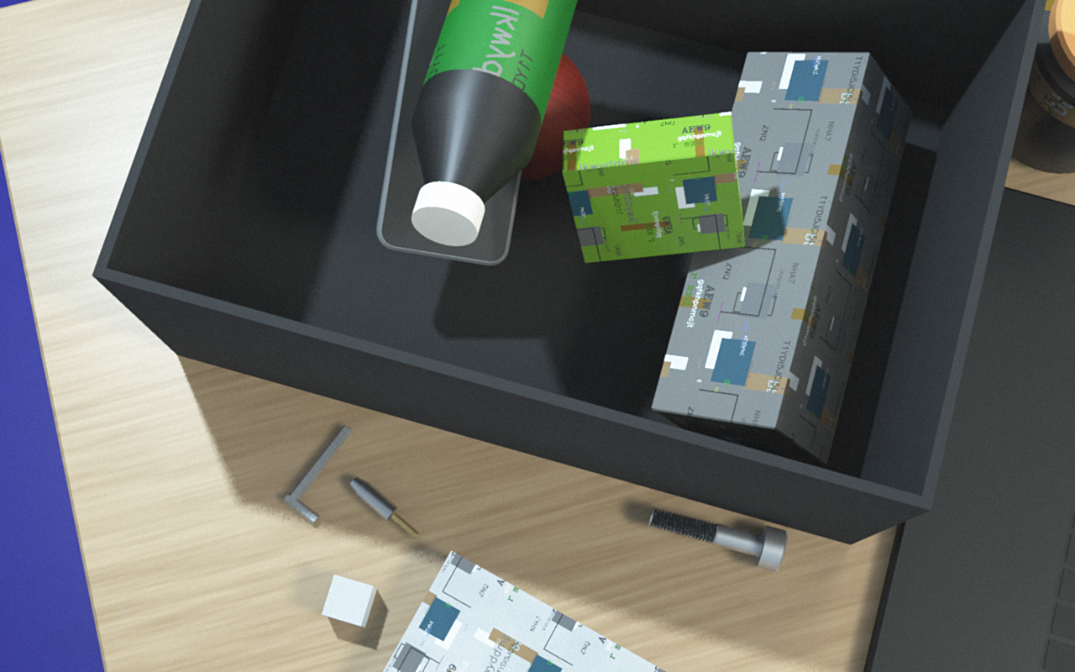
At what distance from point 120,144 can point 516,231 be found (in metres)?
0.230

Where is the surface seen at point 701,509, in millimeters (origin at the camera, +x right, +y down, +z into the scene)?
(88, 93, 835)

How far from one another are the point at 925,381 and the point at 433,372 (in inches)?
9.15

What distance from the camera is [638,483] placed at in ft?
2.727

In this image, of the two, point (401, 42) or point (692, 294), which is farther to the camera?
point (401, 42)

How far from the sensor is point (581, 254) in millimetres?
863

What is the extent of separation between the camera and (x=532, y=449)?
0.822 metres

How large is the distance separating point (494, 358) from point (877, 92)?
0.247m

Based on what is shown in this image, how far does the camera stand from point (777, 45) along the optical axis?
0.866 metres

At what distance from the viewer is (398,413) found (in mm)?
831

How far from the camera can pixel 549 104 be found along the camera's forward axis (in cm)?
80.3

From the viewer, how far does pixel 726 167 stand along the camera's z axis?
0.735 meters

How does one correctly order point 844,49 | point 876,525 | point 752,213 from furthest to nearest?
point 844,49
point 752,213
point 876,525

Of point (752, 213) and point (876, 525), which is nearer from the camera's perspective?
point (876, 525)

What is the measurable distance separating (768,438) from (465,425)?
0.511 feet

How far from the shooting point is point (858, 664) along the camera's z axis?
81.8 centimetres

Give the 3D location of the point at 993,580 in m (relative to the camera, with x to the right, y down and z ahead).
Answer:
(0.240, 0.129, 0.816)
